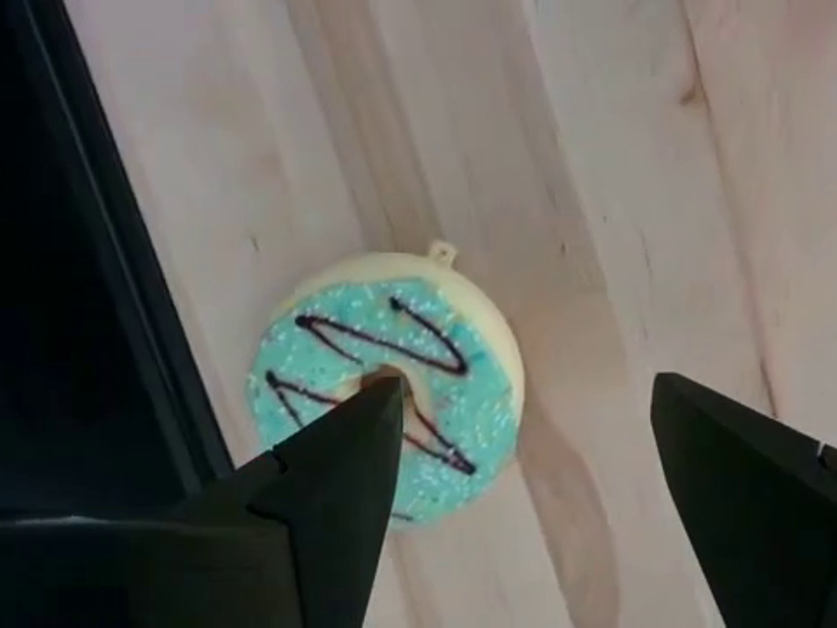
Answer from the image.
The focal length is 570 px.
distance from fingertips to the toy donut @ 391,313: 6 centimetres.
